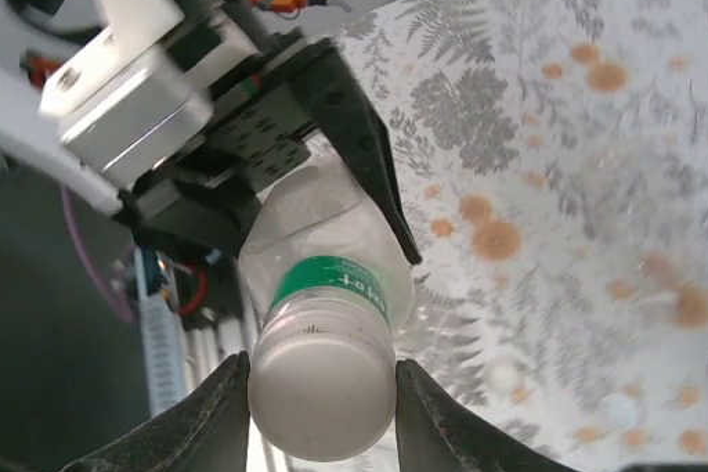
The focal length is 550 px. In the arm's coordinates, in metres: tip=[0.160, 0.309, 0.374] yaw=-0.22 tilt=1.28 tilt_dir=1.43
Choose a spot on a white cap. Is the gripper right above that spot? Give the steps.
White cap: at (320, 397)
Going straight down, the gripper lands at: (325, 368)
Error right in the picture ≈ 0.001 m
Error up in the picture ≈ -0.010 m
Picture right, in the arm's axes = (cos(yaw), sin(yaw)) = (cos(-0.22), sin(-0.22)) = (0.976, -0.218)
Picture up, in the arm's axes = (-sin(yaw), cos(yaw)) = (0.218, 0.976)
Move = error right × picture right + error up × picture up = 0.001 × (0.976, -0.218) + (-0.010) × (0.218, 0.976) = (-0.001, -0.010) m
New position = tip + move = (0.160, 0.309) + (-0.001, -0.010) = (0.159, 0.299) m
Length of the move = √((-0.001)² + (-0.010)²) = 0.010 m
Lined up (within 0.02 m)? 0.010 < 0.02, so yes
